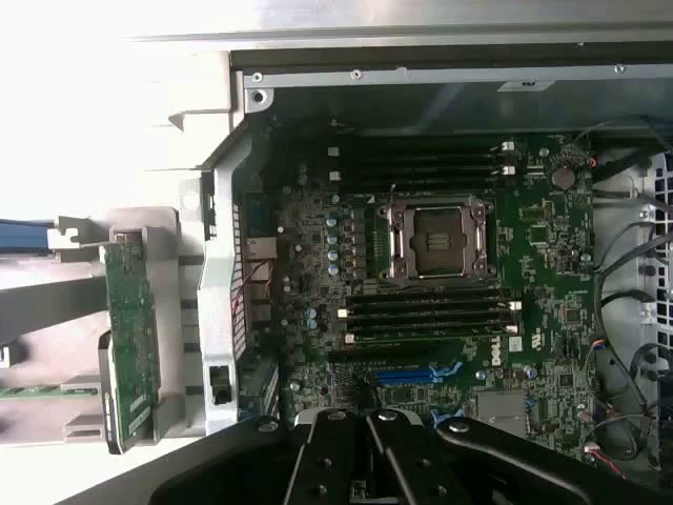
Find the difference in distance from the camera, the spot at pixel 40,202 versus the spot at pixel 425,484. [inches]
Close to 11.6 inches.
